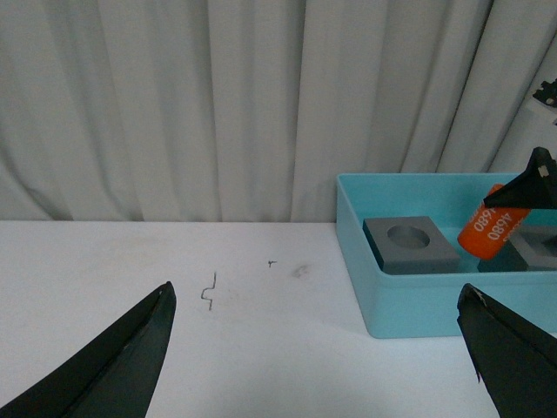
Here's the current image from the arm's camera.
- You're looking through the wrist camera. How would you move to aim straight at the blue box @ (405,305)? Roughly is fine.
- right 12 centimetres and down 19 centimetres
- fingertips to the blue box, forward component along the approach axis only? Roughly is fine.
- 19 centimetres
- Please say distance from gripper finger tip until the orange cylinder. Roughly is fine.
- 37 centimetres
